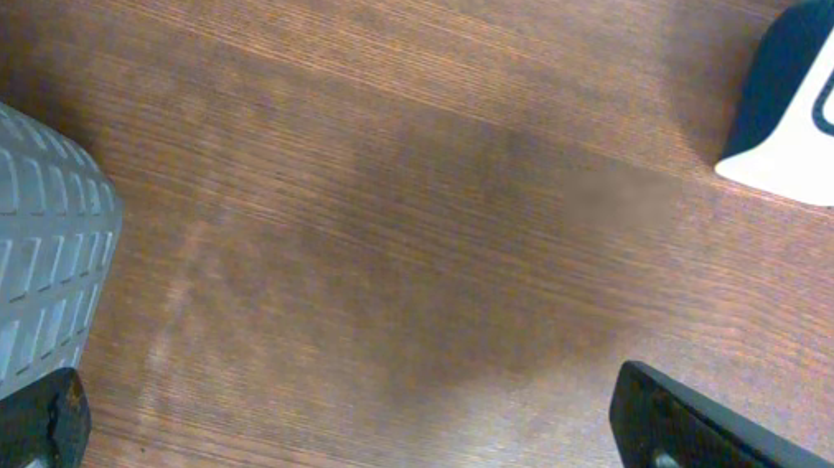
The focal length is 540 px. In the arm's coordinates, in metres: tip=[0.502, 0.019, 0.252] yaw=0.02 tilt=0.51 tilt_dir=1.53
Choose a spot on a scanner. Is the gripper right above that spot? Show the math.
Scanner: at (816, 89)
Going straight down, the gripper lands at: (337, 275)
Gap right in the image ≈ 0.266 m
Gap up in the image ≈ 0.111 m
Image right, in the arm's axes = (cos(yaw), sin(yaw)) = (cos(0.02), sin(0.02)) = (1.000, 0.020)
Image up, in the arm's axes = (-sin(yaw), cos(yaw)) = (-0.020, 1.000)
Move = gap right * image right + gap up * image up = 0.266 * (1.000, 0.020) + 0.111 * (-0.020, 1.000) = (0.264, 0.116) m
Target = tip + move = (0.502, 0.019) + (0.264, 0.116) = (0.766, 0.135) m
Distance to move = sqrt(0.264^2 + 0.116^2) = 0.288 m
Lined up (within 0.02 m)? 0.288 >= 0.02, so no
